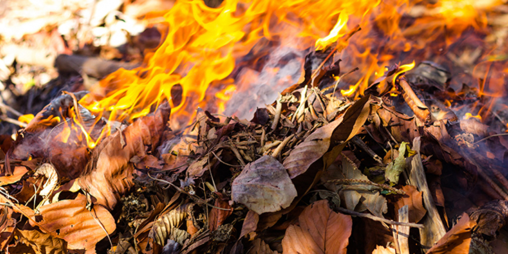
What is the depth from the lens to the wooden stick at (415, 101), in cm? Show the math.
Opposite edges: (398, 80), (430, 121)
True size parallel to the image plane ≈ 4.2 cm
Size in pixels = sqrt((430 - 398)^2 + (121 - 80)^2) = 52 px
Focal length ≈ 1260 px
Distance from the camera = focal length * true size / size in pixels = 1260 * 4.2 / 52 = 101.8 cm
